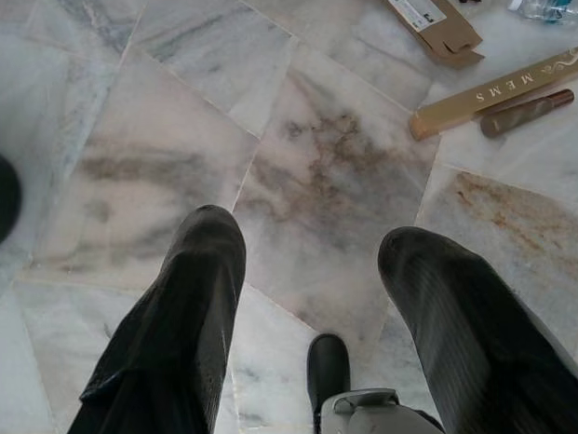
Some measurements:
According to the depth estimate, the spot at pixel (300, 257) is 70.3 centimeters from the camera.
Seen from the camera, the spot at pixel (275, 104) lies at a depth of 75.8 centimeters.
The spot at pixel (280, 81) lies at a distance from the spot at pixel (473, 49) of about 39.4 centimeters.
